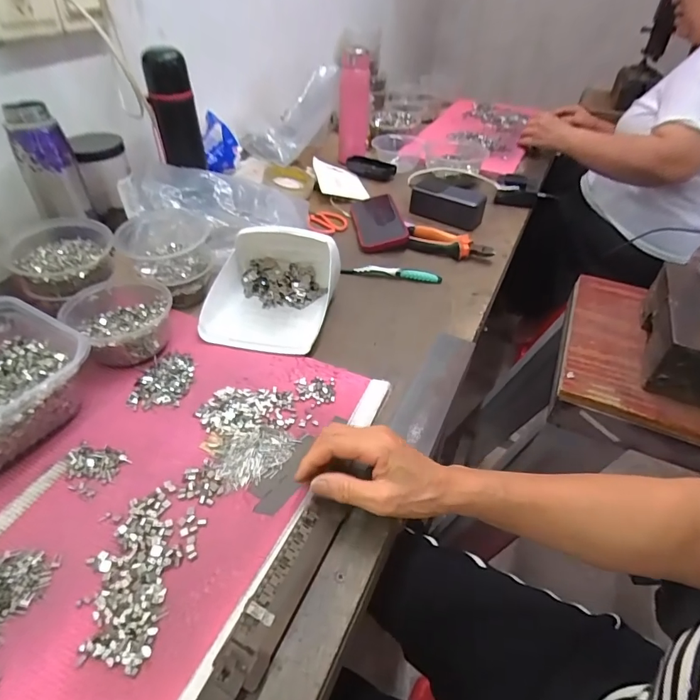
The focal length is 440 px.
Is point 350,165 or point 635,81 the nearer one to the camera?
point 350,165

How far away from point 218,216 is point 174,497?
438mm

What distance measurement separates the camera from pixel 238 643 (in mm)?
300

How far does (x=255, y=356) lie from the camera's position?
521 mm

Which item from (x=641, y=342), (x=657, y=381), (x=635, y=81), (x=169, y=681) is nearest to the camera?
(x=169, y=681)

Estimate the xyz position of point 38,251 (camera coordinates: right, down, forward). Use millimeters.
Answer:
(-379, -120, 535)

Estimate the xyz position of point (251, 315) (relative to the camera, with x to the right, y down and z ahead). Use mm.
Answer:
(-131, -46, 581)

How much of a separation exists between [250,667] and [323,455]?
149 millimetres

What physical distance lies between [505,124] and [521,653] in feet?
3.999

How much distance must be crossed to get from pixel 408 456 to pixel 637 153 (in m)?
0.876

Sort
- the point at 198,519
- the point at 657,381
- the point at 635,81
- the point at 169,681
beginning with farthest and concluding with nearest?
the point at 635,81, the point at 657,381, the point at 198,519, the point at 169,681

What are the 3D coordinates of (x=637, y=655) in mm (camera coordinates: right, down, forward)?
(282, 300, 432)

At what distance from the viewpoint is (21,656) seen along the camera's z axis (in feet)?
0.980

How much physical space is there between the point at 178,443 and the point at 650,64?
172.0 cm

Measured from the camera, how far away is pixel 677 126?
2.794 feet

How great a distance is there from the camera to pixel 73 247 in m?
0.549

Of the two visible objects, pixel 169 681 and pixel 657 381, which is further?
pixel 657 381

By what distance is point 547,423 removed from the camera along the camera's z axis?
595 mm

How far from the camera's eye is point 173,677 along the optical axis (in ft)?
0.968

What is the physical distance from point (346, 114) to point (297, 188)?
0.353 metres

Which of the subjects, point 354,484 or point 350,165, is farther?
point 350,165

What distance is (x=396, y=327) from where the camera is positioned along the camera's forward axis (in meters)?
0.588

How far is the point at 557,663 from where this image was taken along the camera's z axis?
0.442m
